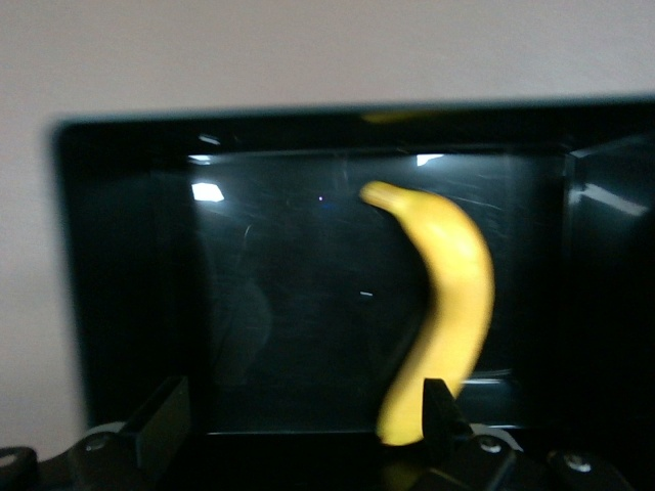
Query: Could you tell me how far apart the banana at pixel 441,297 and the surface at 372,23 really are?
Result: Roughly 0.19 metres.
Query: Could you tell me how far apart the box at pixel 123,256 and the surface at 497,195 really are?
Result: Roughly 0.26 metres.
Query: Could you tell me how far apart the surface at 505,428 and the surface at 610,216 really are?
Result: Roughly 0.18 metres.
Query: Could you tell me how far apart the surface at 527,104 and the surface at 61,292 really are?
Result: Roughly 0.34 metres.
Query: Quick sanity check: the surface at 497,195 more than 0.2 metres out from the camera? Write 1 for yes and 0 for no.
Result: 1
